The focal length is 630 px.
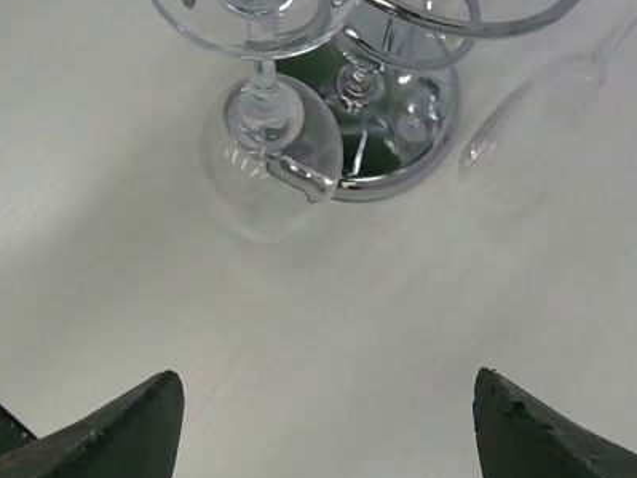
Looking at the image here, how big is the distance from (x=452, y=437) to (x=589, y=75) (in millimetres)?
283

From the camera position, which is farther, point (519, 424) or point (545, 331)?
point (545, 331)

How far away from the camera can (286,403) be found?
0.40 metres

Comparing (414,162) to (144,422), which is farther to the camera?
(414,162)

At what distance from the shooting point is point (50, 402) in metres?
0.39

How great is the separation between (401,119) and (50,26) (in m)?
0.26

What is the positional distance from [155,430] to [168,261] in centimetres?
30.5

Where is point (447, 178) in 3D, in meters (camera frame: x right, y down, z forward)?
(0.091, -0.042, 0.442)

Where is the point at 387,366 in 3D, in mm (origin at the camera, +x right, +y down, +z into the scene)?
(45, 85, 407)

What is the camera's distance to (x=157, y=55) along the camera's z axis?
45.7cm

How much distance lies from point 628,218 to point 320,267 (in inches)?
8.79

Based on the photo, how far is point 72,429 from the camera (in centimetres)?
10.2

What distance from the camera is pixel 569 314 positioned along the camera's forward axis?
0.42 metres

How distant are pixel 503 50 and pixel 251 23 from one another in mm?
323

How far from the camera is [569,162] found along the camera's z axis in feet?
1.47

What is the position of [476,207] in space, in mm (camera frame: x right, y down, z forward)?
(111, -22, 438)

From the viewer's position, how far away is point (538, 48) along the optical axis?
47.0 centimetres

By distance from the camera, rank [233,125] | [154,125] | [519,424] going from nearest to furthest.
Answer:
1. [519,424]
2. [233,125]
3. [154,125]

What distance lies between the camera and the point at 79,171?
0.43 m

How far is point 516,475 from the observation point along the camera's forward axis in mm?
109

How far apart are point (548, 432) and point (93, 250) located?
37.3cm

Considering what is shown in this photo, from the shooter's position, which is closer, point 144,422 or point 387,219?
point 144,422

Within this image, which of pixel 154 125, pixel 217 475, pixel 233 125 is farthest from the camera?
pixel 154 125
